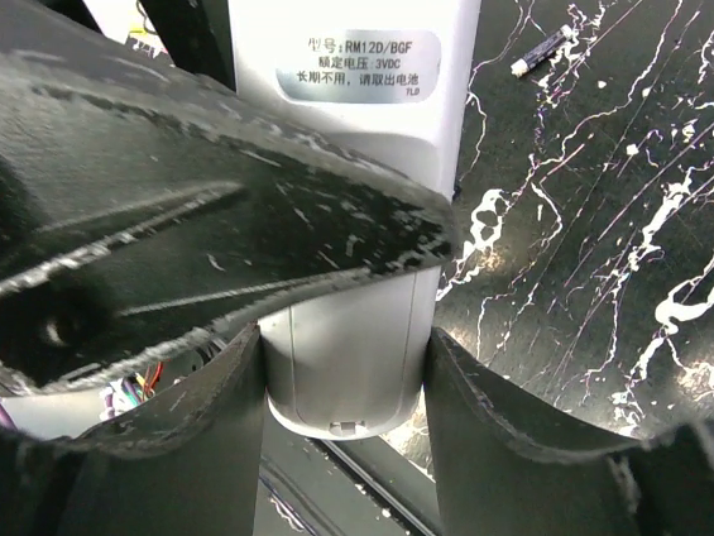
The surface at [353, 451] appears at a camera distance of 391 millimeters.
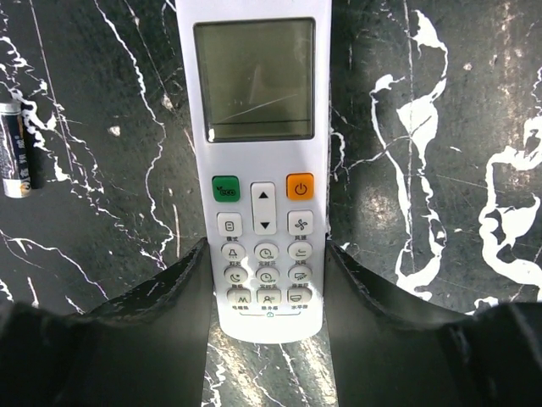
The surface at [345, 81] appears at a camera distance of 121 millimeters.
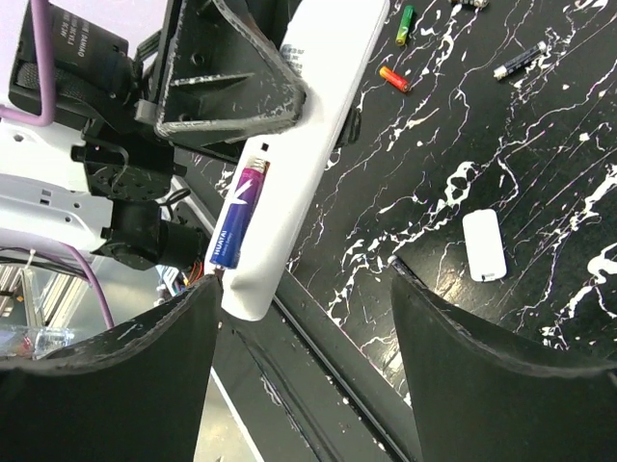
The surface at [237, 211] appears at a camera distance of 157 millimeters.
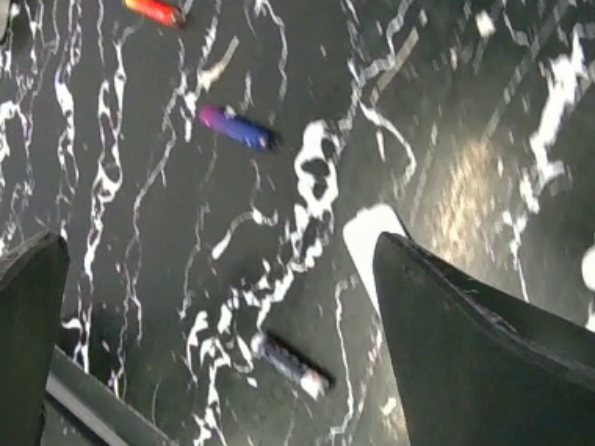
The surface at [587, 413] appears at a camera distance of 68 millimeters.
